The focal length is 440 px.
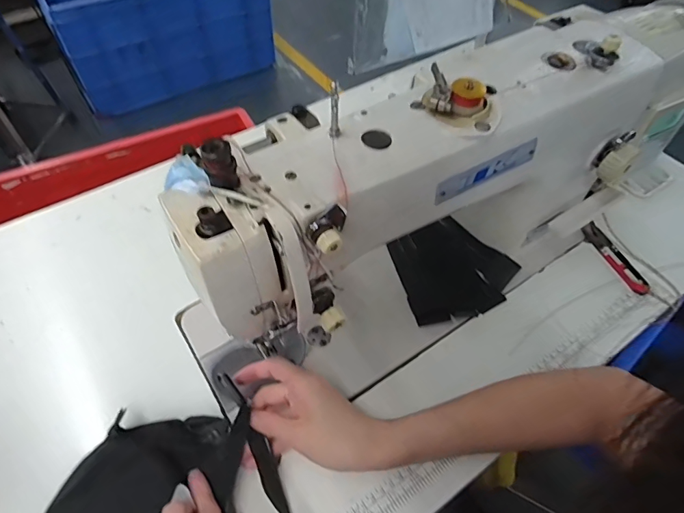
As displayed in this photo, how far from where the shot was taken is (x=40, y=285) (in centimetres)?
50.0

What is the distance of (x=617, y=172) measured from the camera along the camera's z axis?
1.442 feet

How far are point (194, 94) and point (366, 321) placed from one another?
6.769 ft

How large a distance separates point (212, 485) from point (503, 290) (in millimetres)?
351

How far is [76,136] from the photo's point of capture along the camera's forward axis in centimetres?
198.0

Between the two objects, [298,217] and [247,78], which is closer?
[298,217]

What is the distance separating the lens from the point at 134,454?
1.196 ft

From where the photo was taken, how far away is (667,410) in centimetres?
34.7

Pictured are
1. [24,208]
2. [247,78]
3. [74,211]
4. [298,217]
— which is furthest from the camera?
[247,78]

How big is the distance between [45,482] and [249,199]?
13.69 inches

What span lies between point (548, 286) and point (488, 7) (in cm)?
45.6

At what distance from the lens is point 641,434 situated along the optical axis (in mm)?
343

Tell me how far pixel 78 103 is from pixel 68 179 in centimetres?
110.2

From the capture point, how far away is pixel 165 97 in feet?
6.565

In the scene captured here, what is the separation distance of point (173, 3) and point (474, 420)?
1969 mm

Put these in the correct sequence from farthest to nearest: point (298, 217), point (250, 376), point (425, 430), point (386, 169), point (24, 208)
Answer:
point (24, 208), point (250, 376), point (425, 430), point (386, 169), point (298, 217)

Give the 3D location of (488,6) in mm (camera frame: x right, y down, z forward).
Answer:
(227, -386, 686)

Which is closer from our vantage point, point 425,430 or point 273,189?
point 273,189

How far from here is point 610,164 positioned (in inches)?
17.11

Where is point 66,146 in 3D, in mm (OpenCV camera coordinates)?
(-1225, -490, 1973)

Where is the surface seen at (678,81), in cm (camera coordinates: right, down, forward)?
(34.3, -17.9, 45.2)

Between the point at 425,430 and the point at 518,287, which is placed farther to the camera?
the point at 518,287

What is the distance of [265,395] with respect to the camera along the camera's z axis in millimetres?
394
